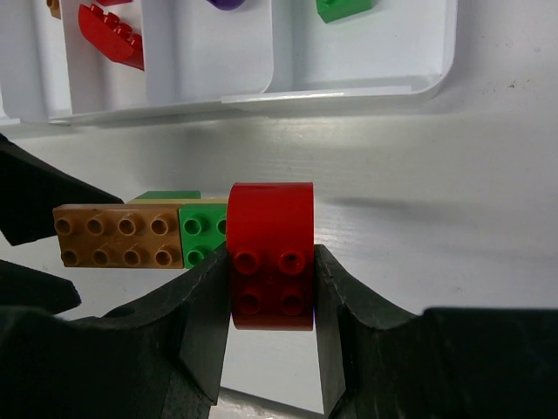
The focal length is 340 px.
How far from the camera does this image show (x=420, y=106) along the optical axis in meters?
0.219

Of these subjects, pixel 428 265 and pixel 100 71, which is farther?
pixel 100 71

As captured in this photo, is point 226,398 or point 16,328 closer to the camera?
point 16,328

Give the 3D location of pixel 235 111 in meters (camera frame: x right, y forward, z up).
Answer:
(-0.039, 0.266, 0.075)

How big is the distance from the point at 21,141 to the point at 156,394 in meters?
0.405

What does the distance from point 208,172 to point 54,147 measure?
0.184 metres

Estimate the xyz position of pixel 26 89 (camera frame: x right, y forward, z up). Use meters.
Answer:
(-0.242, 0.315, 0.110)

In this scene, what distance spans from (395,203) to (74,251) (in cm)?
19.2

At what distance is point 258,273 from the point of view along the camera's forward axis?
134 millimetres

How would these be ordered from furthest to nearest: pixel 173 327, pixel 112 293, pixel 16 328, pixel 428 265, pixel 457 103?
pixel 112 293 → pixel 428 265 → pixel 457 103 → pixel 173 327 → pixel 16 328

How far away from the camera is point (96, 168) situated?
0.326 meters

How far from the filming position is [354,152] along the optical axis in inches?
9.38

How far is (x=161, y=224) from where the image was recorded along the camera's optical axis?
0.541 ft

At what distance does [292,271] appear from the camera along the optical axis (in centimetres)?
13.1

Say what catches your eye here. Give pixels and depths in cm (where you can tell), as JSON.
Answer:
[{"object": "tray", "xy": [349, 87]}, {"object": "red brick", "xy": [270, 253], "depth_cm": 13.1}, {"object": "orange-brown brick", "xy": [118, 236], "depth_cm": 16.6}]

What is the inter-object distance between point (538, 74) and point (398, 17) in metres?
0.088

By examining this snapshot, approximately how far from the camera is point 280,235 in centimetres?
12.9

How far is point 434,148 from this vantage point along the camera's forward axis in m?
0.220
